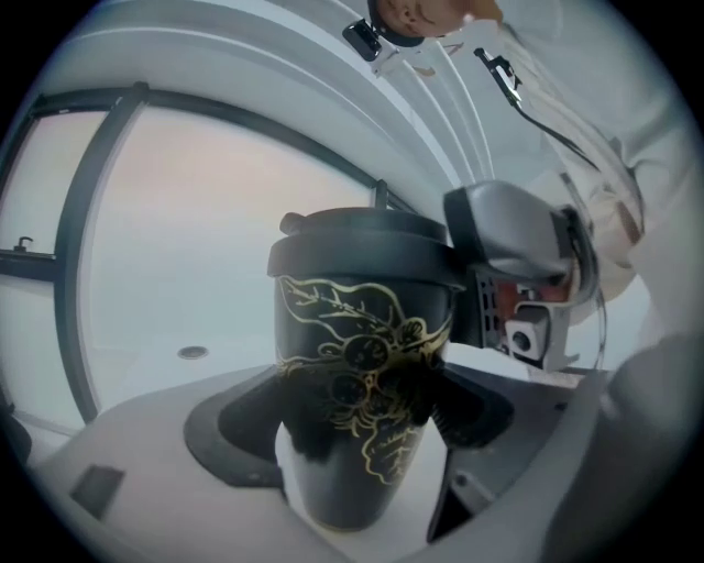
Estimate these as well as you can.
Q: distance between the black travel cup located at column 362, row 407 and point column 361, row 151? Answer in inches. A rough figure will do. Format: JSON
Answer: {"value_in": 50}
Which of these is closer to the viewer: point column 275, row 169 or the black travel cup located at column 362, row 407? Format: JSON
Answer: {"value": "black travel cup located at column 362, row 407"}
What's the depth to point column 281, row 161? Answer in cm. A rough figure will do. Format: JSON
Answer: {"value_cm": 78}
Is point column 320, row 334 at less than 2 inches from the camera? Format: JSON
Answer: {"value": false}
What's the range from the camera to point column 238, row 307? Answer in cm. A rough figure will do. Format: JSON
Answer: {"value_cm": 68}
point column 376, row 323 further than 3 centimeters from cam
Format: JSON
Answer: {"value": true}
